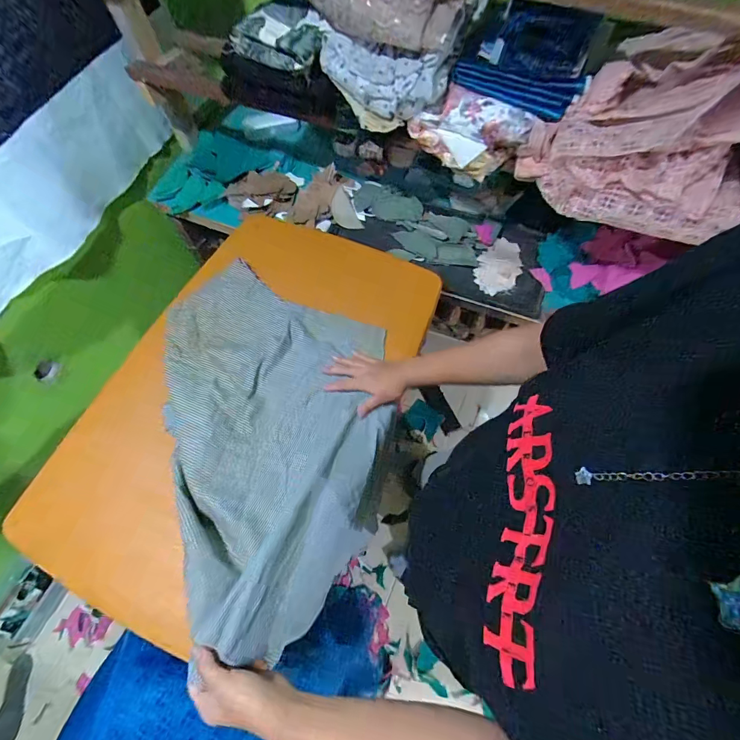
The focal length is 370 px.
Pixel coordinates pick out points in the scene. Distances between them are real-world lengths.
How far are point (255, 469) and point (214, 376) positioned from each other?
0.177 m

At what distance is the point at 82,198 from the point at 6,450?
0.843 m

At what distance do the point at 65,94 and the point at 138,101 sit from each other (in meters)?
0.146

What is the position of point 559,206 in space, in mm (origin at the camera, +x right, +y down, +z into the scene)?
(315, -272, 622)

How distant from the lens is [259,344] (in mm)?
674

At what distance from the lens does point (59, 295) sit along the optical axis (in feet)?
3.825

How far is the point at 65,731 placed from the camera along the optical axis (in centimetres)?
59.3

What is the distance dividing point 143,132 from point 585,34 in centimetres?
98.2

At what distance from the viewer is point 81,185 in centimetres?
90.3

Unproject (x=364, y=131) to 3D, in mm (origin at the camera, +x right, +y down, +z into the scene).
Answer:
(-10, -431, 677)

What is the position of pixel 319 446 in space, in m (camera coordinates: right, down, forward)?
(-0.082, 0.124, 0.601)

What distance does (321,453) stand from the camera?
1.952 feet

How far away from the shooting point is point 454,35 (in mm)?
543

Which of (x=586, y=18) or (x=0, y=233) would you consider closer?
(x=586, y=18)

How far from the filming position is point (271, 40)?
2.022 ft

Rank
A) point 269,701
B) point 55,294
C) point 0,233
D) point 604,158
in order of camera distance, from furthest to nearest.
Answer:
point 55,294 → point 0,233 → point 604,158 → point 269,701

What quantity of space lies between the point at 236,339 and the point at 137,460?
252mm

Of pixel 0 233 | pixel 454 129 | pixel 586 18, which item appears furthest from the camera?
pixel 0 233

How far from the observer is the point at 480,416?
52.50 inches

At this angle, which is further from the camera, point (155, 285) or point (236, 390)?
point (155, 285)

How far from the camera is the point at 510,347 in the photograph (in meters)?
0.460

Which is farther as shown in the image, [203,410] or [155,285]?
[155,285]

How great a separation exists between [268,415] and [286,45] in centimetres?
60.3
